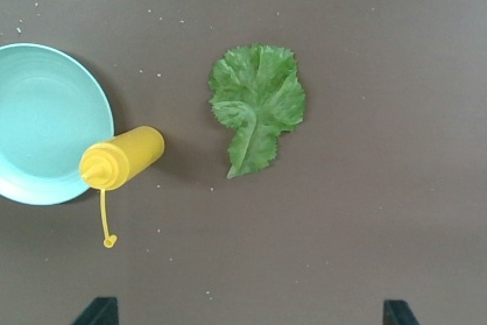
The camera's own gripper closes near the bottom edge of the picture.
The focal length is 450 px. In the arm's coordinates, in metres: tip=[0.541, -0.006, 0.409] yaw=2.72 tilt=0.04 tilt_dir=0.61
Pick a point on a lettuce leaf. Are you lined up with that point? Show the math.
Lettuce leaf: at (256, 100)
Going straight down, the gripper lands at: (280, 144)
Offset right in the picture ≈ -0.028 m
Offset up in the picture ≈ 0.055 m
Picture right, in the arm's axes = (cos(yaw), sin(yaw)) = (cos(2.72), sin(2.72)) = (-0.912, 0.409)
Picture up, in the arm's axes = (-sin(yaw), cos(yaw)) = (-0.409, -0.912)
Move = offset right * picture right + offset up * picture up = -0.028 * (-0.912, 0.409) + 0.055 * (-0.409, -0.912) = (0.003, -0.062) m
Goal = tip + move = (0.541, -0.006) + (0.003, -0.062) = (0.544, -0.068) m
Length of the move = sqrt(0.003^2 + (-0.062)^2) = 0.062 m
Lined up (within 0.02 m)? 0.062 >= 0.02, so no
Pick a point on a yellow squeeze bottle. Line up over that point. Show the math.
Yellow squeeze bottle: at (114, 161)
Going straight down, the gripper lands at: (280, 144)
Offset right in the picture ≈ -0.152 m
Offset up in the picture ≈ 0.009 m (as if seen from straight overhead; perspective puts the point's pixel below the landing spot)
Picture right, in the arm's axes = (cos(yaw), sin(yaw)) = (cos(2.72), sin(2.72)) = (-0.912, 0.409)
Picture up, in the arm's axes = (-sin(yaw), cos(yaw)) = (-0.409, -0.912)
Move = offset right * picture right + offset up * picture up = -0.152 * (-0.912, 0.409) + 0.009 * (-0.409, -0.912) = (0.135, -0.070) m
Goal = tip + move = (0.541, -0.006) + (0.135, -0.070) = (0.676, -0.076) m
Length of the move = sqrt(0.135^2 + (-0.070)^2) = 0.152 m
Lined up to begin with (within 0.02 m)? 0.152 >= 0.02, so no
